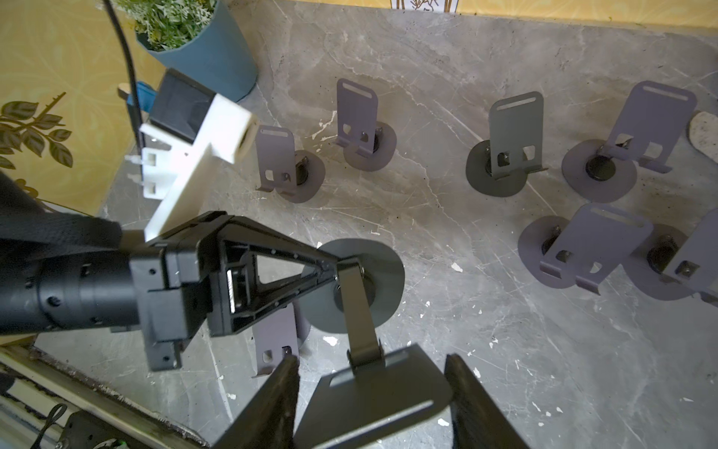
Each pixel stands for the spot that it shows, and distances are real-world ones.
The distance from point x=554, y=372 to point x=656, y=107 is 30 centimetres.
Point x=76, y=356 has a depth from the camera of 40 centimetres.
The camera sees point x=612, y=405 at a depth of 28 centimetres.
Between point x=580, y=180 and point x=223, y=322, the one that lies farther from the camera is point x=580, y=180.
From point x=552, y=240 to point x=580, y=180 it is 9 centimetres.
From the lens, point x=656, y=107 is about 27 centimetres away.
